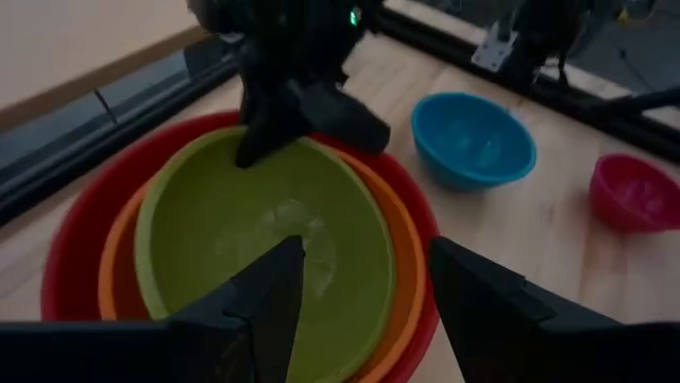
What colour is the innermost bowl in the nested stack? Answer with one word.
Green

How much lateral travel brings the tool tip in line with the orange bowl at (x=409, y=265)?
Right by 39 mm.

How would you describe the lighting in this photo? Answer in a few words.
Dim and rather dark

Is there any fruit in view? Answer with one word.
No

